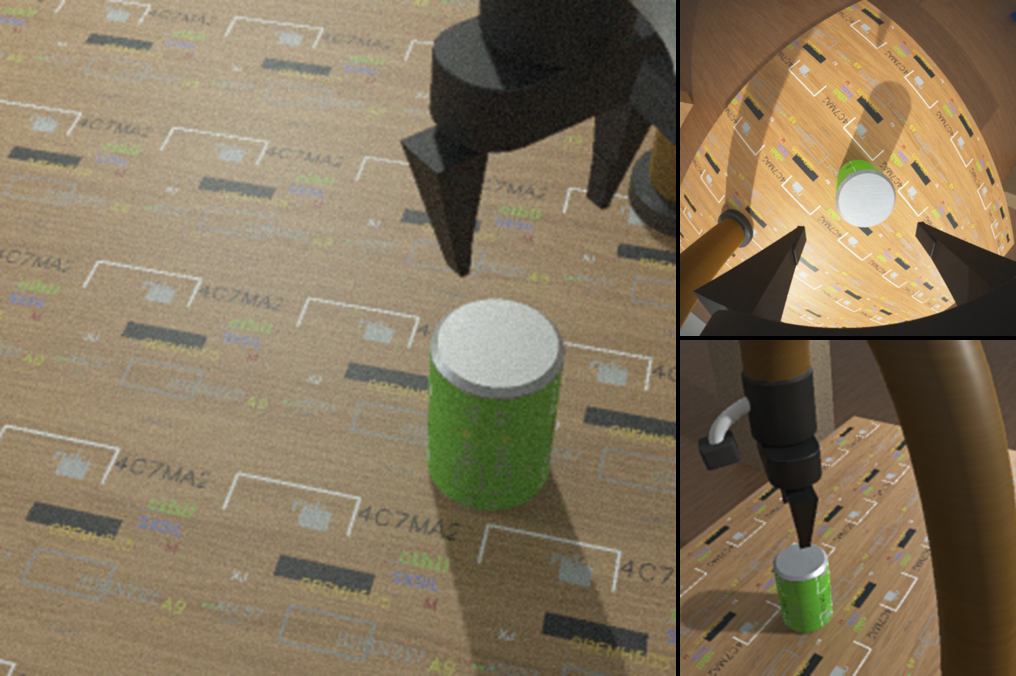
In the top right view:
Depth estimate for the spot at pixel (966, 167), please. Give it in cm.
Answer: About 30.9cm.
From where this photo was taken, how far away is the can seen at (864, 194)? Give it in cm.
Answer: About 19.1cm.
Determine whether the spot at pixel (839, 187) or the spot at pixel (975, 170) is closer to the camera.
Answer: The spot at pixel (839, 187).
